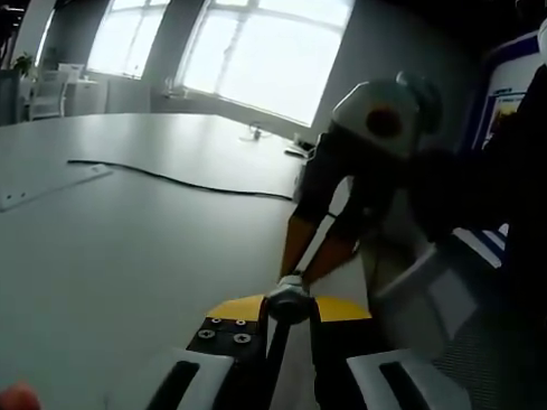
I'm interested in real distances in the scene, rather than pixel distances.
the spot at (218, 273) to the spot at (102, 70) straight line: 4.68 m
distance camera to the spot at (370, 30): 1.80 m
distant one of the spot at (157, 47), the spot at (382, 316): the spot at (157, 47)
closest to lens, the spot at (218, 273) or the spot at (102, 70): the spot at (218, 273)
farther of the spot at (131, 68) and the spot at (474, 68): the spot at (131, 68)
